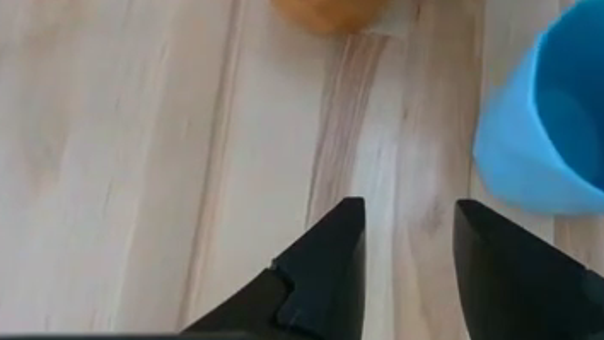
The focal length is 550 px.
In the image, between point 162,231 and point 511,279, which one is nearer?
point 511,279

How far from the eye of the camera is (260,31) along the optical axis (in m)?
0.310

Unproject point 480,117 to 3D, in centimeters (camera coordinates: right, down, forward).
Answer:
(9.8, -2.9, 29.3)

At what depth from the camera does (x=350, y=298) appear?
0.266ft

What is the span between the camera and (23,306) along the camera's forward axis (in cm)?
29.6

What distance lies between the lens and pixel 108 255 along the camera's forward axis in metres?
0.297

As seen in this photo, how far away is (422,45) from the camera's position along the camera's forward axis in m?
0.303

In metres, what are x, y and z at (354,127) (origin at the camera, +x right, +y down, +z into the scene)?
(0.029, -0.023, 0.299)

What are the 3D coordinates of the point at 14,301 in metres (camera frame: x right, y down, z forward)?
(-0.142, 0.064, 0.296)

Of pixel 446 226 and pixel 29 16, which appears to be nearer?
pixel 446 226

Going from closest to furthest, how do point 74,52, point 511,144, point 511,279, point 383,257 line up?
1. point 511,279
2. point 511,144
3. point 383,257
4. point 74,52

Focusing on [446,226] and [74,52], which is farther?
[74,52]

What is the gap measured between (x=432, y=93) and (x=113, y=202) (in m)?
0.179

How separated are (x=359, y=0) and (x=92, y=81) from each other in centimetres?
15.4

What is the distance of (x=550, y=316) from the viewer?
6.3 centimetres

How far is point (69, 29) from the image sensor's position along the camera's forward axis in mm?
316

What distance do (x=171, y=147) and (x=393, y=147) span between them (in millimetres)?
118

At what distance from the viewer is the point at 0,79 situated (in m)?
0.314

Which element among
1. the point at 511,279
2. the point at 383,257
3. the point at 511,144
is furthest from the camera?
the point at 383,257

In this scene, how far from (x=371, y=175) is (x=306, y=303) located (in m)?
0.231

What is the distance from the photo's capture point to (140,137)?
12.00 inches

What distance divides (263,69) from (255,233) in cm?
8.9

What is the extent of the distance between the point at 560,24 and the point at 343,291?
191mm
